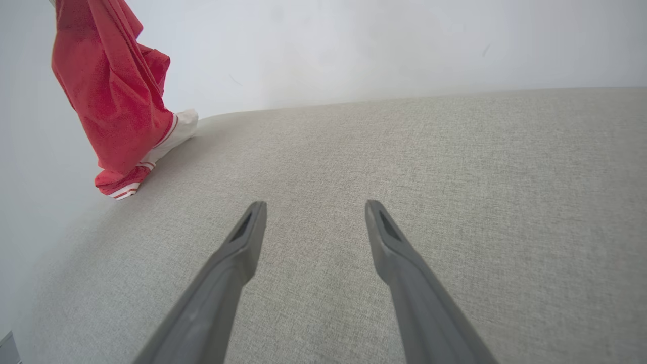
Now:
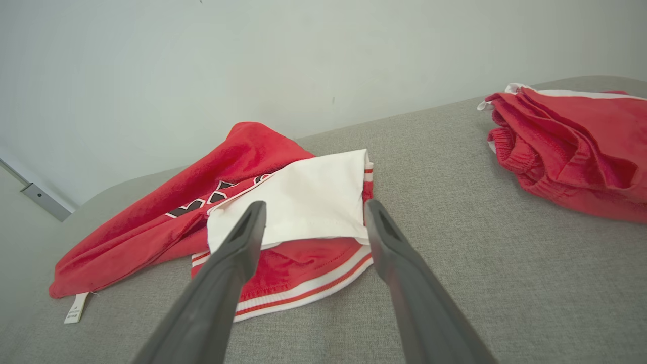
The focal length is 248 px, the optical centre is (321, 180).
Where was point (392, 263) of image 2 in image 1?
on the gripper
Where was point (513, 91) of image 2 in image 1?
out of view
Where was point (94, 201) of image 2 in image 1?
hidden
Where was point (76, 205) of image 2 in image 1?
hidden
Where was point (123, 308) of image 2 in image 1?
hidden
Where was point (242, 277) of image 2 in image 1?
on the gripper
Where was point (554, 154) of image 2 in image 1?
out of view
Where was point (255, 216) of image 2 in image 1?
on the gripper
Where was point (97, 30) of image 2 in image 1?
out of view
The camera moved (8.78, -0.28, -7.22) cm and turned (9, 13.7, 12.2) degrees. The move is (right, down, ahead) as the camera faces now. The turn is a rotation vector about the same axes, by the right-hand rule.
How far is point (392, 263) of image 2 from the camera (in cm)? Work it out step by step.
Same point in image 1: it moves with the camera, so can't triangulate
Estimated depth ≈ 7.7 cm
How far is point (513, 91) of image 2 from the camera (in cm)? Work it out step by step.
Same point in image 1: out of view, so can't triangulate
Estimated depth ≈ 23.5 cm
